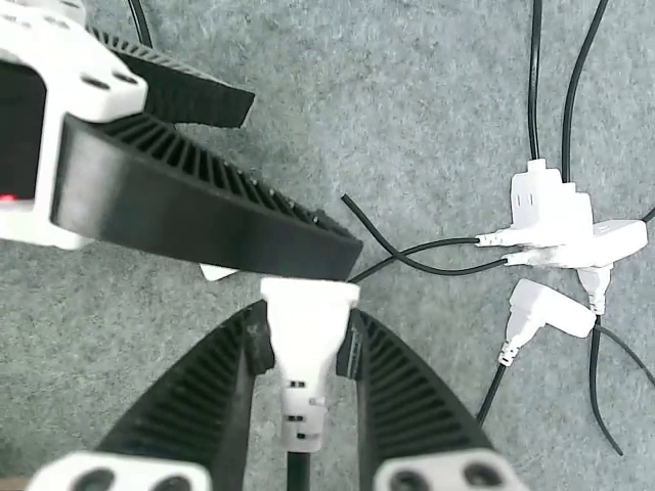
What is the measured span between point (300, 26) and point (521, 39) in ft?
0.508

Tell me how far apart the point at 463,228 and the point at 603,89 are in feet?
0.511

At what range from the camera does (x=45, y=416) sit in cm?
23.5

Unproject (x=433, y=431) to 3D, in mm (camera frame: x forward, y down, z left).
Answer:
(85, 34, -18)

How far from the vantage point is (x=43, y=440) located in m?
0.235

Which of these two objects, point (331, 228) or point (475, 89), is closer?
point (331, 228)

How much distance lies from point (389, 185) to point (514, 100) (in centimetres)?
11.0

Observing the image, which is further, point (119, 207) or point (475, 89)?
point (475, 89)

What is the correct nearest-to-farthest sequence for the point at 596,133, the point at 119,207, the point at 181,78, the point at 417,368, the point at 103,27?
1. the point at 119,207
2. the point at 417,368
3. the point at 181,78
4. the point at 103,27
5. the point at 596,133

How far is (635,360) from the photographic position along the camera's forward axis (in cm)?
36.6

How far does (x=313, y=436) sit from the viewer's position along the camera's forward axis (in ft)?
0.387

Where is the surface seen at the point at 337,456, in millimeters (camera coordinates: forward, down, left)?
(287, 131, 0)

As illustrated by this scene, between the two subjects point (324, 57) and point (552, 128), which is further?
point (552, 128)

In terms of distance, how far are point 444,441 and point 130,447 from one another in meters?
0.054

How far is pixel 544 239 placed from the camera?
294mm

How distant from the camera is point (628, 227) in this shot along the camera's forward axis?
32.0 centimetres

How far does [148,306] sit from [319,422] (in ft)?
0.533

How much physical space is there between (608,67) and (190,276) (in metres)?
0.330

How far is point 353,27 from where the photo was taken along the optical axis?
276 mm

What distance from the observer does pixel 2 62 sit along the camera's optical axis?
9.4cm

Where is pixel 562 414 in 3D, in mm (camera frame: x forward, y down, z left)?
(345, 126, -168)

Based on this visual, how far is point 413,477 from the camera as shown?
0.074 m

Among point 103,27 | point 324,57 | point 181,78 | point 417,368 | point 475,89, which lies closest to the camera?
point 417,368
